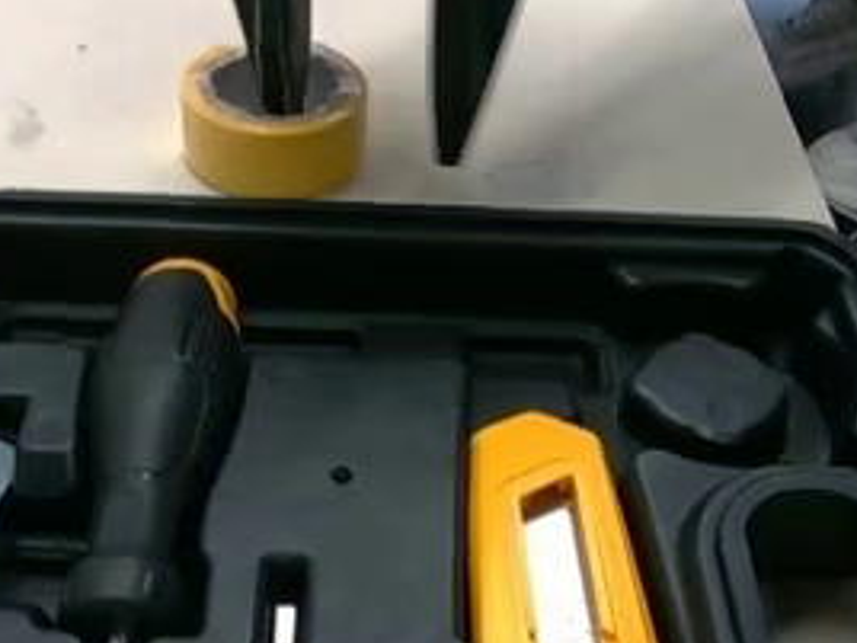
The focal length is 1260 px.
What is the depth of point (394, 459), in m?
0.22
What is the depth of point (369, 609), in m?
0.20
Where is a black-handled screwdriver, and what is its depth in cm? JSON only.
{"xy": [171, 363], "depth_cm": 22.7}
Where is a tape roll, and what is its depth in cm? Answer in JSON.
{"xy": [241, 148], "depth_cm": 31.1}
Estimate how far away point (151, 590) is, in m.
0.19
